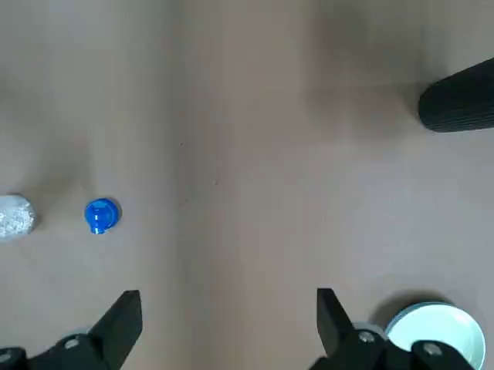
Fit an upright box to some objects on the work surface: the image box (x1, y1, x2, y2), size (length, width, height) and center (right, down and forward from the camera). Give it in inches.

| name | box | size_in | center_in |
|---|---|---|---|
| blue plastic cap | [85, 198, 119, 234] | [2.5, 2.3, 1.3] | [-11.3, 2.3, 23.4] |

